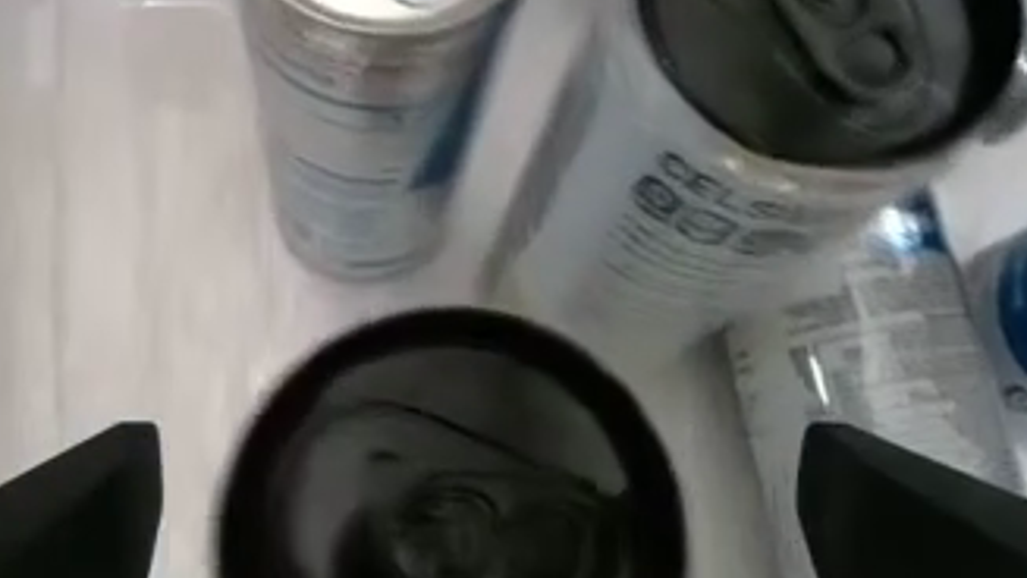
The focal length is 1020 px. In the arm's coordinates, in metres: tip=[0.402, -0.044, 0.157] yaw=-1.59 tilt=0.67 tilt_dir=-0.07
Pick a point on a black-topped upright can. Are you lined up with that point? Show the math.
Black-topped upright can: at (450, 532)
Spot straight below the gripper: (463, 476)
Gap right in the picture ~ -0.002 m
Gap up in the picture ~ -0.006 m
Picture right, in the arm's axes = (cos(yaw), sin(yaw)) = (cos(-1.59), sin(-1.59)) = (-0.019, -1.000)
Picture up, in the arm's axes = (-sin(yaw), cos(yaw)) = (1.000, -0.019)
Move = gap right * picture right + gap up * picture up = -0.002 * (-0.019, -1.000) + (-0.006) * (1.000, -0.019) = (-0.006, 0.002) m
New position = tip + move = (0.402, -0.044) + (-0.006, 0.002) = (0.396, -0.042) m
Distance to move = sqrt((-0.006)**2 + 0.002**2) = 0.006 m
Lined up (within 0.02 m)? 0.006 < 0.02, so yes
